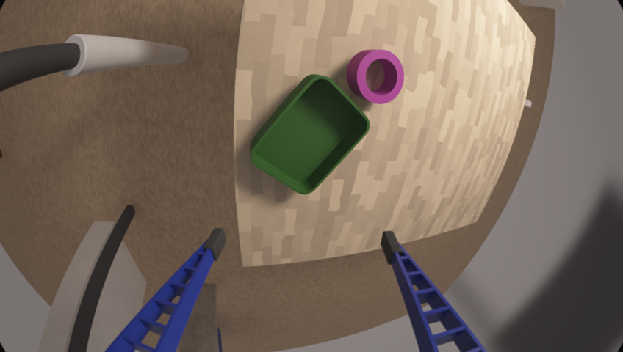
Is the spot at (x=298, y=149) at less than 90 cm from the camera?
yes
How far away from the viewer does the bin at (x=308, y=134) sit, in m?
approximately 0.456 m
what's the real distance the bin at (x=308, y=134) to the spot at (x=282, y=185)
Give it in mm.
approximately 135 mm
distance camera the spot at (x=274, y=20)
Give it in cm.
approximately 32.5 cm
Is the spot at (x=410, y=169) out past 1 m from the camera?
no
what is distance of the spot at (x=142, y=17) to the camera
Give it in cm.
approximately 73.1 cm
